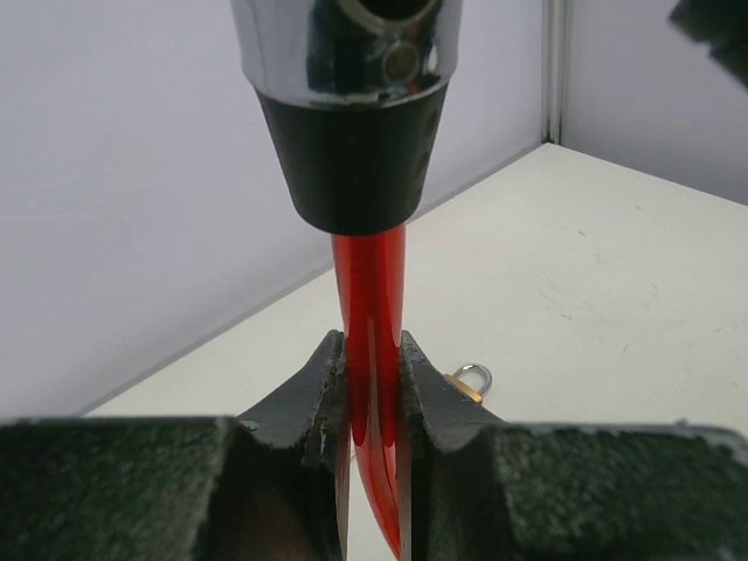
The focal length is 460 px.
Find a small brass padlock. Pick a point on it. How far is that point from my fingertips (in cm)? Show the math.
Where the fingertips would meet: at (374, 340), depth: about 14.9 cm
Small brass padlock: at (470, 379), depth: about 47.4 cm
Forward = object depth - fingertip depth = 47.4 - 14.9 = 32.5 cm
Right of the fingertips: about 9.9 cm
Down from the fingertips: about 7.9 cm
Straight-line distance = sqrt(forward^2 + right^2 + down^2) = sqrt(32.5^2 + 9.9^2 + 7.9^2) = 34.9 cm
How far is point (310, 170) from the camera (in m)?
0.075
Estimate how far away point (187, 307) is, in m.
0.606
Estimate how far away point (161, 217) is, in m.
0.534
